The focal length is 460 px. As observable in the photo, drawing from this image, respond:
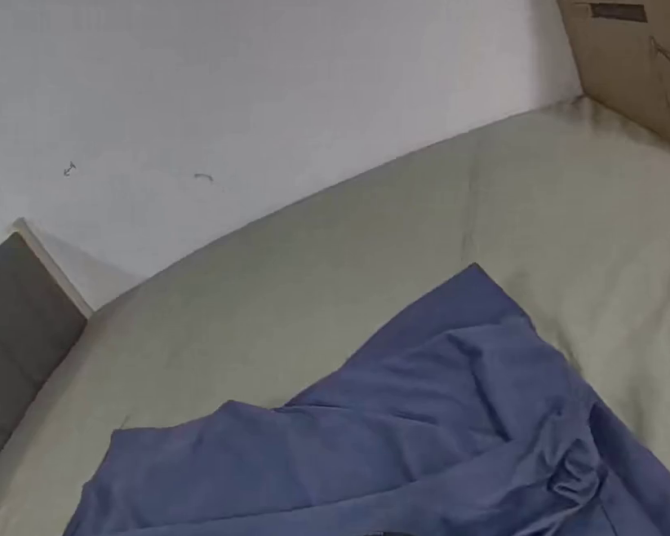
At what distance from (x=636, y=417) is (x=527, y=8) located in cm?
95.7

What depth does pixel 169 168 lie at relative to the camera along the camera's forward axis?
3.790ft

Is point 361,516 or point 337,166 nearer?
point 361,516

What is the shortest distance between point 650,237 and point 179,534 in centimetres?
58.0

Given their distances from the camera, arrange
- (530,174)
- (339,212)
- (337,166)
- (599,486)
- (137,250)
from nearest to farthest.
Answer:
(599,486) → (530,174) → (339,212) → (337,166) → (137,250)

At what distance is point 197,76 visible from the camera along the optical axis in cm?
103.6

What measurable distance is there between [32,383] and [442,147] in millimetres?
1185

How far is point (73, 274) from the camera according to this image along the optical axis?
52.47 inches

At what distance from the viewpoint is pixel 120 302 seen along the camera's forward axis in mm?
1255

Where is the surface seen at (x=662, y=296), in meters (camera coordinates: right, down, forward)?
(0.304, 0.015, 0.361)

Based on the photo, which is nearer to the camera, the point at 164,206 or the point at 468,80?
the point at 468,80

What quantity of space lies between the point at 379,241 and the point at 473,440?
0.44m

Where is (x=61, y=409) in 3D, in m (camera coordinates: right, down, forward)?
(-0.580, 0.271, 0.836)

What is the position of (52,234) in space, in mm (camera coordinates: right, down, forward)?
(-861, -132, 1266)

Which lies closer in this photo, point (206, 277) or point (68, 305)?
point (206, 277)

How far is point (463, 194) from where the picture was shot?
2.407ft

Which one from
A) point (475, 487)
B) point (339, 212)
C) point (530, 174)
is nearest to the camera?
point (475, 487)

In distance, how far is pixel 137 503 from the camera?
44.9 centimetres

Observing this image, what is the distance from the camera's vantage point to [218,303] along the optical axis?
83.5 cm

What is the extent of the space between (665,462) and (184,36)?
116.6 cm

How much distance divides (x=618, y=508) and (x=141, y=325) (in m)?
0.97

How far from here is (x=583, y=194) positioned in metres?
0.57

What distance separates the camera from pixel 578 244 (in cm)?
48.6
